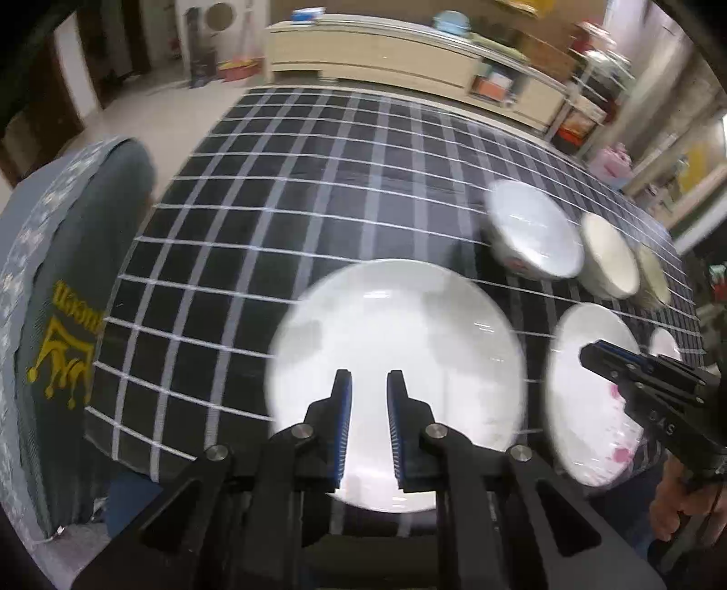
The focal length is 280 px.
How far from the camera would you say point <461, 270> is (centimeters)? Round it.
Roughly 27 cm
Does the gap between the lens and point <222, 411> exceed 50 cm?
No
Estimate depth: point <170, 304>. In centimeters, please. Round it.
Roughly 21 cm
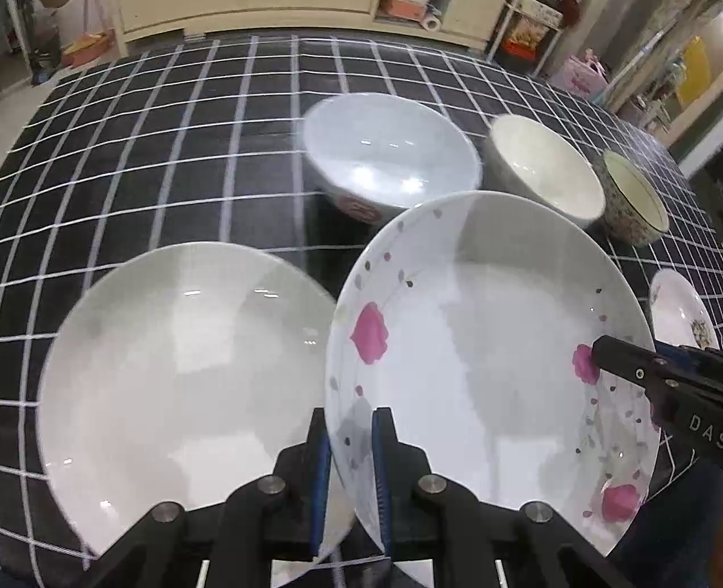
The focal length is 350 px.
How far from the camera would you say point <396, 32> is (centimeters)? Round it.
Roughly 128 cm
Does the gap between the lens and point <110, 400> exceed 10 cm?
Yes
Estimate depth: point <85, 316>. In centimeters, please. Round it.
Roughly 14 cm
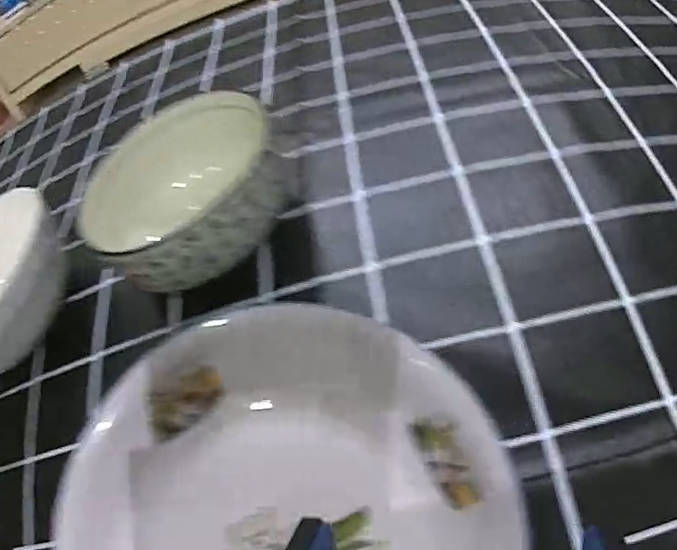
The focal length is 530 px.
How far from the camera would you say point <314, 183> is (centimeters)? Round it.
Roughly 28 cm
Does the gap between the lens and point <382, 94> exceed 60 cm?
No
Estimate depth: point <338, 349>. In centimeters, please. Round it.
Roughly 19 cm
